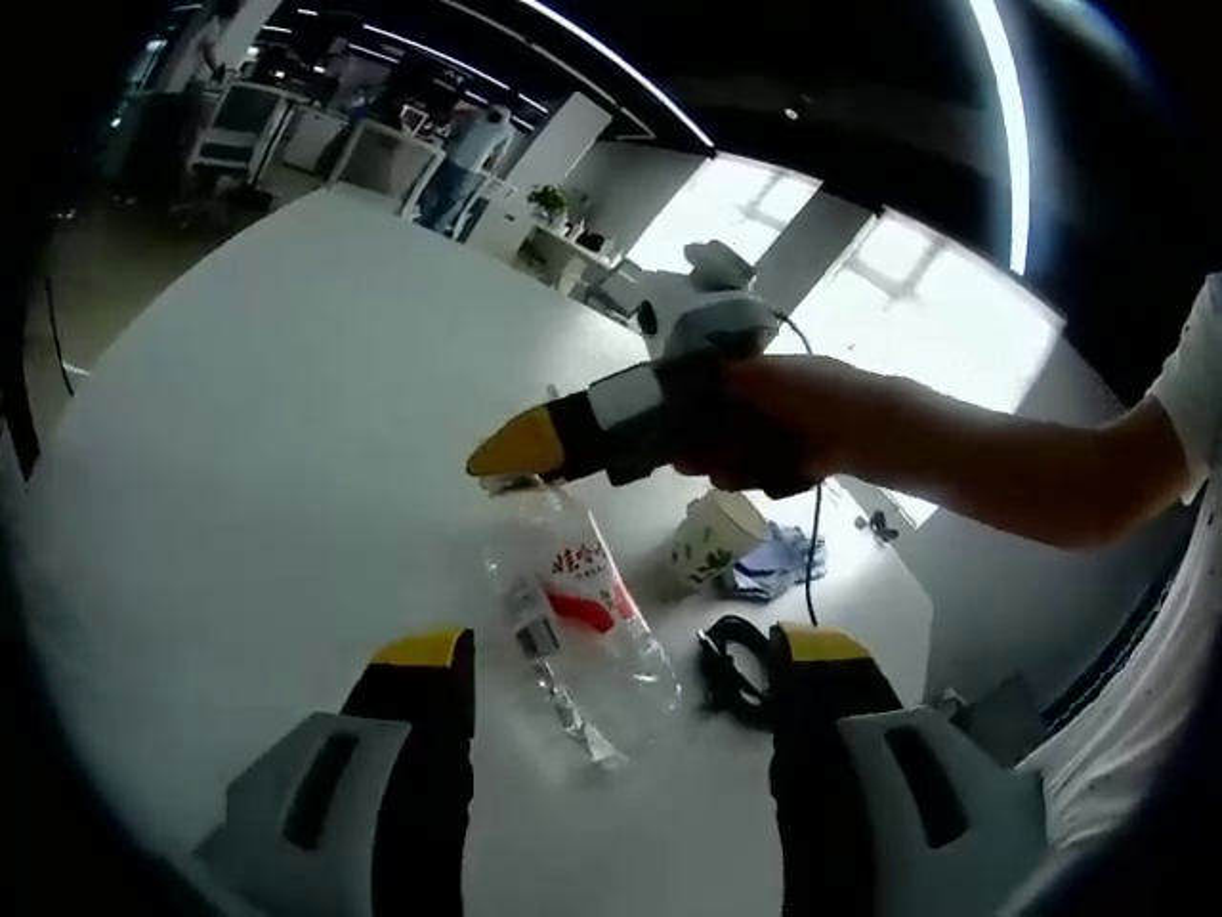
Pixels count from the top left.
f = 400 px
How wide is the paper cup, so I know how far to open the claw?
Roughly 2.3 in
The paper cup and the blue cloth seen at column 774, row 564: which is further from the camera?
The blue cloth
